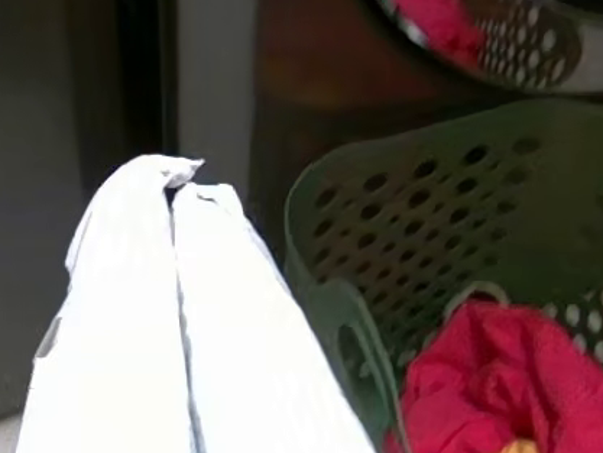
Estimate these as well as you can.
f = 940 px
[request] Say the depth of point (560, 306). [cm]
[reply] 81.8
[request] Say the depth of point (515, 107). [cm]
[reply] 71.1
[request] Say the depth of point (51, 116). [cm]
[reply] 60.6
[request] Say the depth of point (375, 5). [cm]
[reply] 61.0
